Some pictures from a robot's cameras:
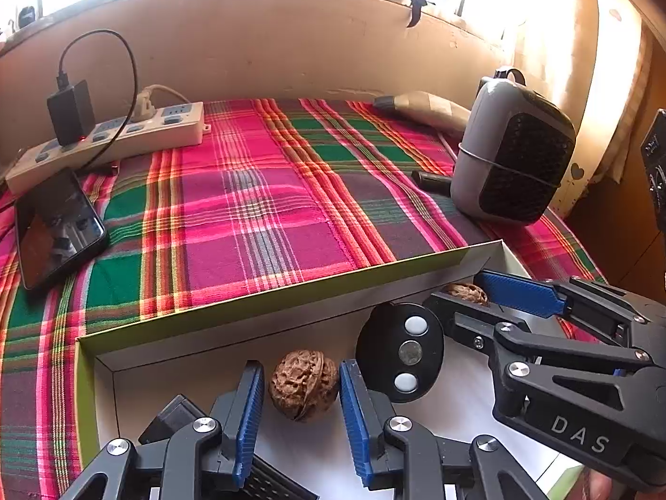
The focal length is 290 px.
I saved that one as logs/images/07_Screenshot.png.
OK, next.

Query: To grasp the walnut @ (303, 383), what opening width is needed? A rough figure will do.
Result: 0.03 m
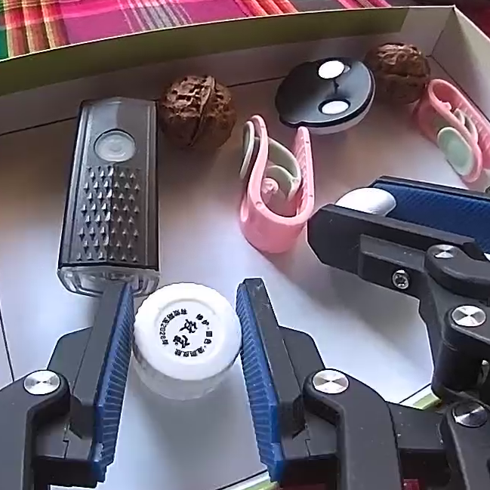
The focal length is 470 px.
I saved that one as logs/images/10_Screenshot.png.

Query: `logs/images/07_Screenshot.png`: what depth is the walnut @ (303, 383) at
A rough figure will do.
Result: 0.11 m
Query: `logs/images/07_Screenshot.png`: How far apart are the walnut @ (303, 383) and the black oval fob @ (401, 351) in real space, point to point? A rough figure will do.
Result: 0.05 m
